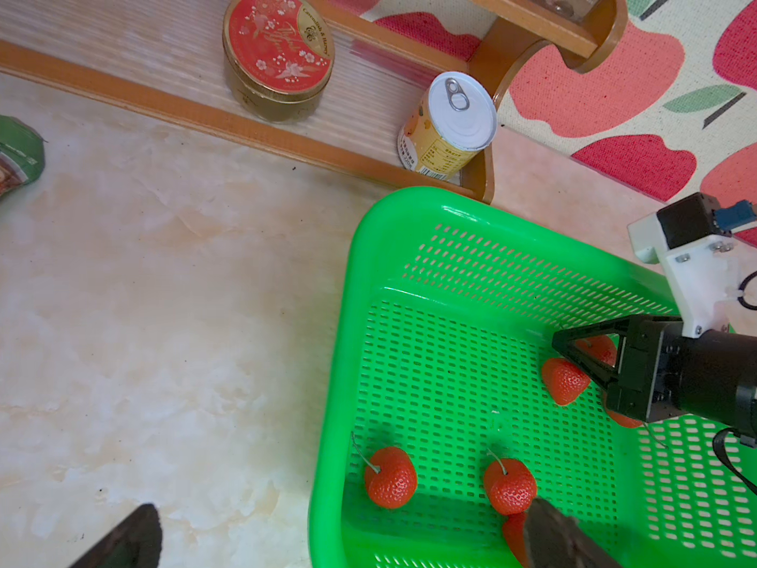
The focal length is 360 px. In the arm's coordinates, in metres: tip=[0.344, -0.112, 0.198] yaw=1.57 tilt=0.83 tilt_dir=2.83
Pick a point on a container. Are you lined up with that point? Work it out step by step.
Container: at (278, 43)
Going straight down, the gripper lands at: (257, 468)
Offset right in the image ≈ -0.010 m, ignoring height (the point only appears right of the landing spot because of the viewpoint)
Offset up in the image ≈ 0.327 m
Image right, in the arm's axes = (cos(yaw), sin(yaw)) = (cos(1.57), sin(1.57)) = (0.001, 1.000)
Image up, in the arm's axes = (-sin(yaw), cos(yaw)) = (-1.000, 0.001)
Move = offset right × image right + offset up × image up = -0.010 × (0.001, 1.000) + 0.327 × (-1.000, 0.001) = (-0.327, -0.010) m
New position = tip + move = (0.344, -0.112) + (-0.327, -0.010) = (0.017, -0.122) m
Distance to move = √((-0.327)² + (-0.010)²) = 0.327 m
Lined up (within 0.02 m)? 0.327 ≥ 0.02, so no
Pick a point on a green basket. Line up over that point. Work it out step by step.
Green basket: at (463, 286)
Going straight down, the gripper lands at: (257, 468)
Offset right in the image ≈ 0.168 m
Offset up in the image ≈ 0.141 m
Image right, in the arm's axes = (cos(yaw), sin(yaw)) = (cos(1.57), sin(1.57)) = (0.001, 1.000)
Image up, in the arm's axes = (-sin(yaw), cos(yaw)) = (-1.000, 0.001)
Move = offset right × image right + offset up × image up = 0.168 × (0.001, 1.000) + 0.141 × (-1.000, 0.001) = (-0.141, 0.168) m
New position = tip + move = (0.344, -0.112) + (-0.141, 0.168) = (0.203, 0.056) m
Distance to move = √((-0.141)² + 0.168²) = 0.219 m
Lined up already (within 0.02 m)? 0.219 ≥ 0.02, so no
